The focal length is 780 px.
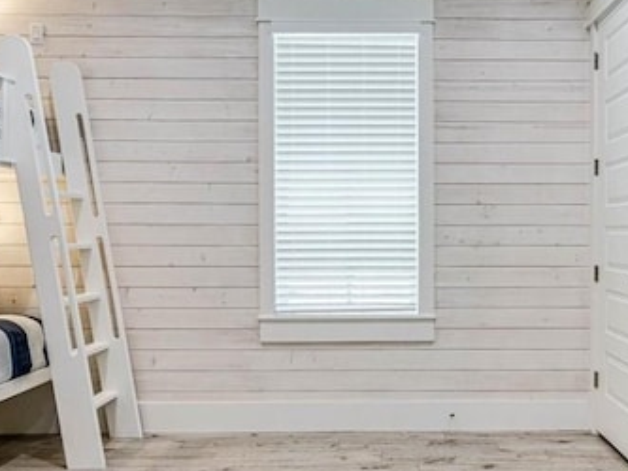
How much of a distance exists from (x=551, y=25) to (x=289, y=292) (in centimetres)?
201

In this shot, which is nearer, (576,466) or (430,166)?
(576,466)

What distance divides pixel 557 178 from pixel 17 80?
106 inches

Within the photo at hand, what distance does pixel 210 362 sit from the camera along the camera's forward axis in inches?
169

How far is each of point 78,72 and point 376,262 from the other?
183 centimetres

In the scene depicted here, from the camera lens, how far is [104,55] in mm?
4349

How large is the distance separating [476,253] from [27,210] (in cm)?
220

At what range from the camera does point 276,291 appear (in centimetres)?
424

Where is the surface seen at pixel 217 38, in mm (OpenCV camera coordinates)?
(-502, -1050, 4306)

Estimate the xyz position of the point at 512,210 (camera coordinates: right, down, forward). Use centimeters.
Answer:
(107, -14, 414)

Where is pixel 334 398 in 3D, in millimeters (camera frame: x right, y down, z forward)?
(116, 877, 4217)

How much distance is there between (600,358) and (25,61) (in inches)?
124

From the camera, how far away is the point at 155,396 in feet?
14.1

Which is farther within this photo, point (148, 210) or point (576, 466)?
point (148, 210)

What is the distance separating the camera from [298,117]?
4.26m

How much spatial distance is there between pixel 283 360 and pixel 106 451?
972 mm

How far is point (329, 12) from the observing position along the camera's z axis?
4221 millimetres

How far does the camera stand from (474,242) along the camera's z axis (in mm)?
4156

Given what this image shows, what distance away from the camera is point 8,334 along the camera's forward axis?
3.73 metres

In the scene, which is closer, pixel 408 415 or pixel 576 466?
pixel 576 466

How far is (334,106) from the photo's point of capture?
424 centimetres
